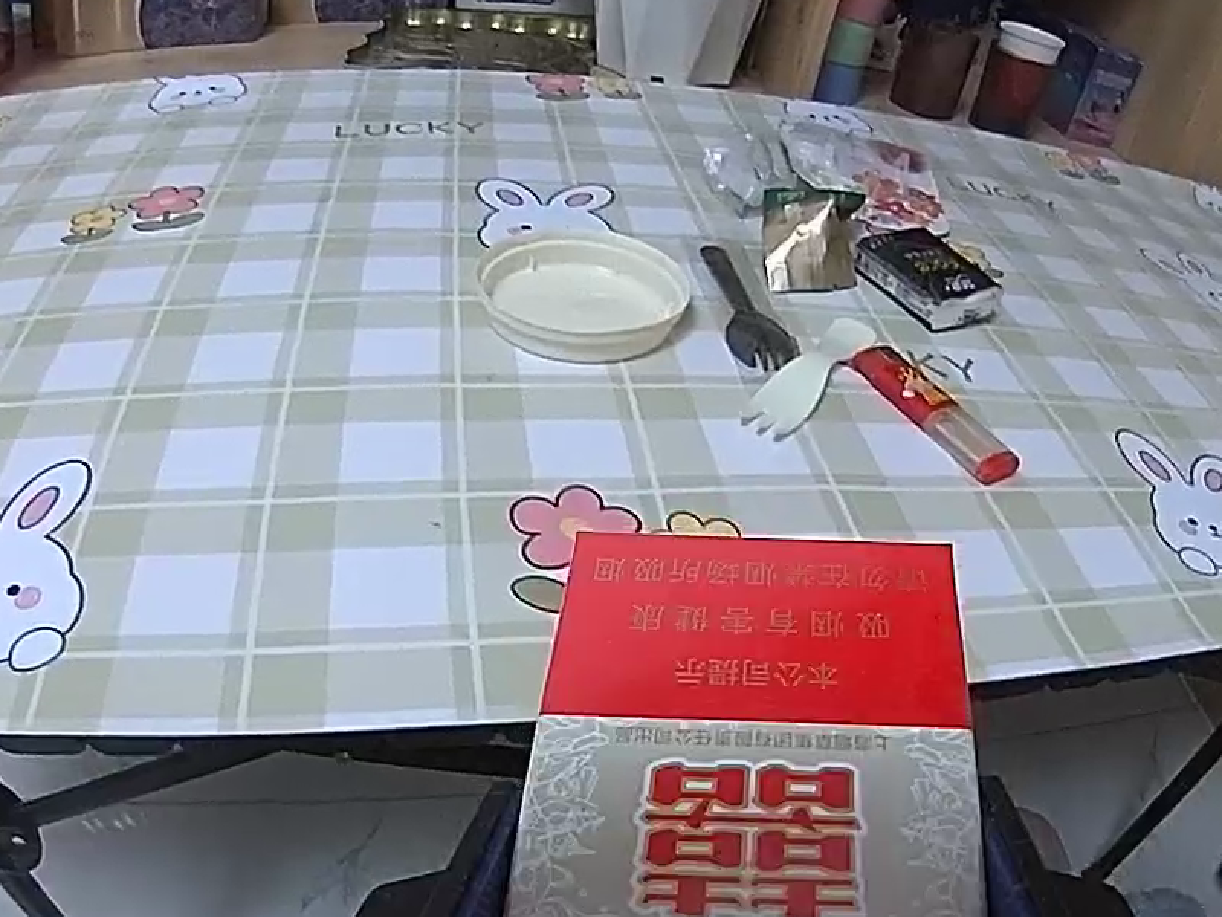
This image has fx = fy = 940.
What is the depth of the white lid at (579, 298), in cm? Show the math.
Actual size ≈ 9.1 cm
Edges: (480, 298), (691, 298)
Size in pixels = 691 - 480 = 211 px
Depth = focal length · actual size / size in pixels = 940 · 9.1 / 211 = 40.5 cm
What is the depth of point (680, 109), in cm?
60.6
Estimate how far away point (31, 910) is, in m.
0.37
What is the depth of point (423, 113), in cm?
52.3
